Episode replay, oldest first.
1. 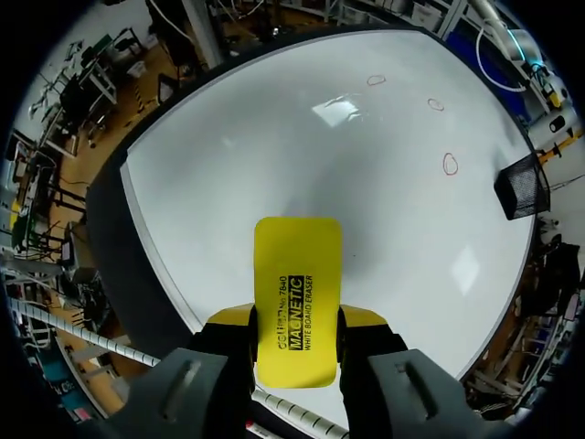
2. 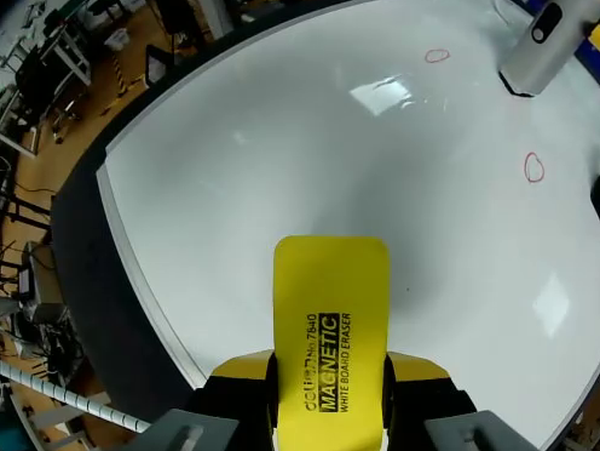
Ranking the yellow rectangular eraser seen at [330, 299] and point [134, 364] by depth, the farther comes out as point [134, 364].
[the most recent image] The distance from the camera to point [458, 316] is 149 millimeters.
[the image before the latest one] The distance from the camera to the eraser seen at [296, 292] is 91 millimeters.
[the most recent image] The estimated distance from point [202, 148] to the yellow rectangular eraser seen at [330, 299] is 179 millimeters.
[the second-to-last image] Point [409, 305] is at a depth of 159 millimeters.
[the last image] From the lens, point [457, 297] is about 153 millimeters away.
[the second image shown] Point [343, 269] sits 94 millimeters from the camera.
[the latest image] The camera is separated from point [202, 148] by 207 millimeters.
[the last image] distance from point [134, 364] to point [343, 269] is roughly 217 millimeters
